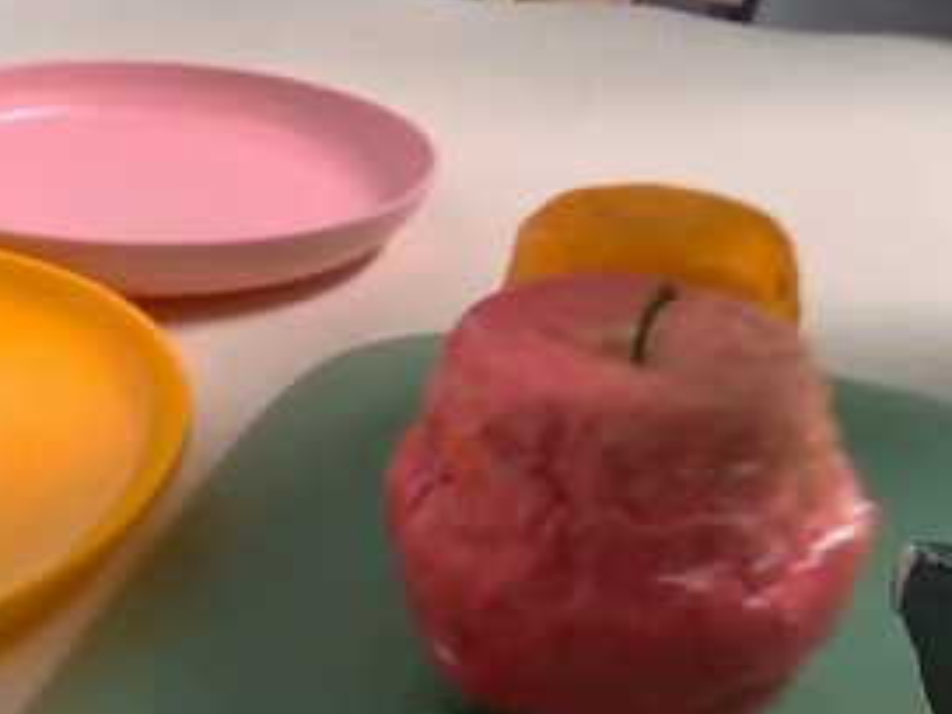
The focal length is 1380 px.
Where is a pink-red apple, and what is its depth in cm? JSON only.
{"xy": [631, 512], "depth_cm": 20.6}
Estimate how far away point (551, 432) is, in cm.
20.9
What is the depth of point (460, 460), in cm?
21.9
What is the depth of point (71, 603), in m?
0.27
